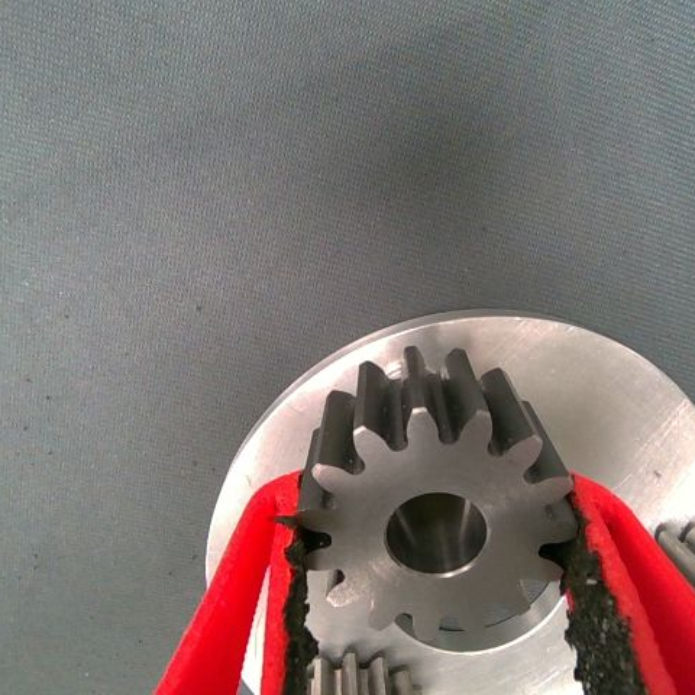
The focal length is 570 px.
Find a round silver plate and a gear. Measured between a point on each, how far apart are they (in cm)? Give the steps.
Round silver plate: at (621, 426), depth ≈ 13.9 cm
Gear: at (435, 481), depth ≈ 8.0 cm
Difference across the image ≈ 5.2 cm
Depth difference = 13.9 - 8.0 = 5.9 cm
Distance = sqrt(difference across the image^2 + depth difference^2) = sqrt(5.2^2 + 5.9^2) = 7.9 cm
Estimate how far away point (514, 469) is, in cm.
7.9
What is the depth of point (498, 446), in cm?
8.0
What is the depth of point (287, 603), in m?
0.073
